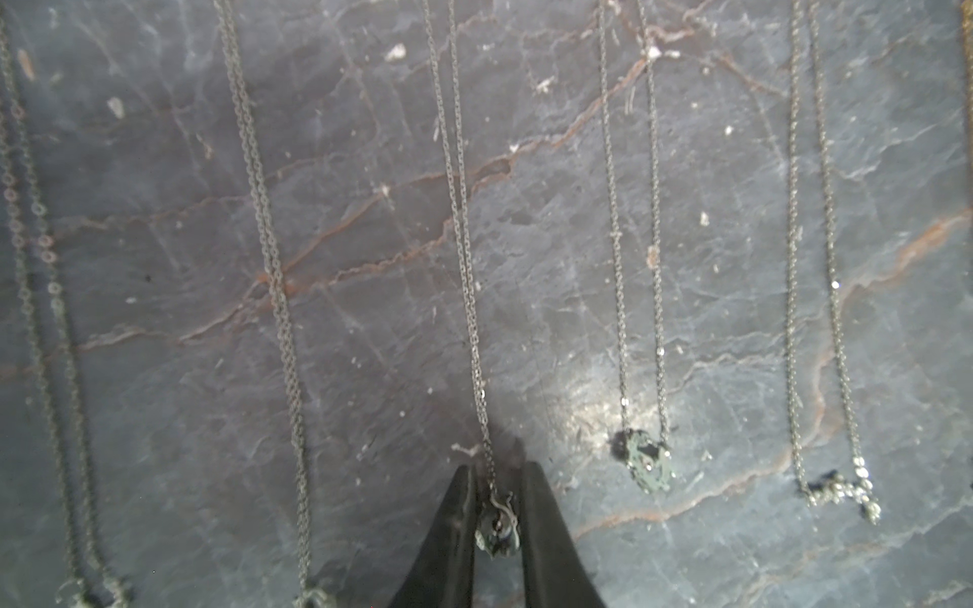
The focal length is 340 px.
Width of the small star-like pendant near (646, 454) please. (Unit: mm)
Around 14 millimeters.
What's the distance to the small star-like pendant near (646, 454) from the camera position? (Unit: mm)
Around 102 millimeters.
